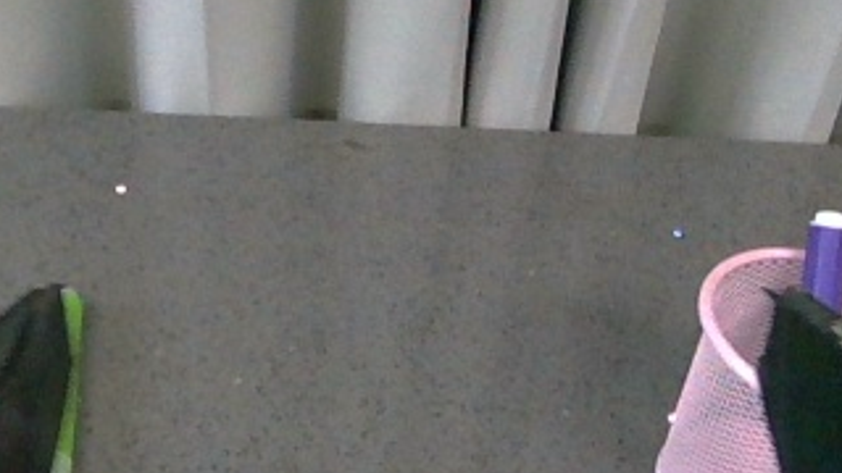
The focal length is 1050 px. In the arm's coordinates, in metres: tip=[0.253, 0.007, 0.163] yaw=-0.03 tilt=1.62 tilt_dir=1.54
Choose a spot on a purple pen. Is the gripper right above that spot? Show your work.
Purple pen: at (830, 227)
Going straight down, the gripper lands: below the image
Offset right in the image ~ 0.190 m
Offset up in the image ~ 0.245 m
Image right, in the arm's axes = (cos(yaw), sin(yaw)) = (cos(-0.03), sin(-0.03)) = (1.000, -0.030)
Image up, in the arm's axes = (-sin(yaw), cos(yaw)) = (0.030, 1.000)
Move = offset right * image right + offset up * image up = 0.190 * (1.000, -0.030) + 0.245 * (0.030, 1.000) = (0.197, 0.239) m
New position = tip + move = (0.253, 0.007) + (0.197, 0.239) = (0.450, 0.246) m
Distance to move = sqrt(0.197**2 + 0.239**2) = 0.310 m
Lined up (within 0.02 m)? 0.310 >= 0.02, so no
